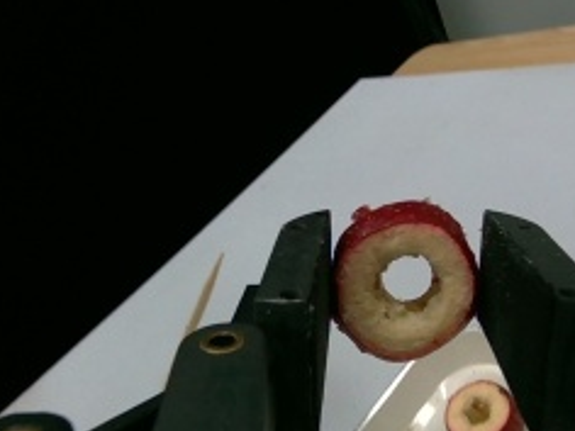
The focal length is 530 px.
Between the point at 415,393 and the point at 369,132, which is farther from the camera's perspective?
the point at 369,132

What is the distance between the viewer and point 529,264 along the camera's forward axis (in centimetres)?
7.6

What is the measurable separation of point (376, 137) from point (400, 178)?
8.8 cm

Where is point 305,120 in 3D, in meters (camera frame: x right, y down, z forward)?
(0.054, -0.261, 1.471)

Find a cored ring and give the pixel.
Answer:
(405, 281)

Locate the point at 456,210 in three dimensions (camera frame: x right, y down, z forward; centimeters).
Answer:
(10.7, -0.3, 32.5)

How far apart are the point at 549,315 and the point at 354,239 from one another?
0.038 metres

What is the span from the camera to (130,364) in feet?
1.385

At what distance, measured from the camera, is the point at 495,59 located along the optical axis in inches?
19.21

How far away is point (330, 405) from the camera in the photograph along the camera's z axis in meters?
0.269

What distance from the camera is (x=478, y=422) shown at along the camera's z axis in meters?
0.193

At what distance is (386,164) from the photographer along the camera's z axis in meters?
0.424

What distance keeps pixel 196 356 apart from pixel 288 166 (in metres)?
0.476

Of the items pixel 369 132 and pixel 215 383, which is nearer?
pixel 215 383

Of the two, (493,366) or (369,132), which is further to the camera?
(369,132)

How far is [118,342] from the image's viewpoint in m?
0.463

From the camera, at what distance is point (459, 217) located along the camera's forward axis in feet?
1.044

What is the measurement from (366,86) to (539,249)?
0.529 m
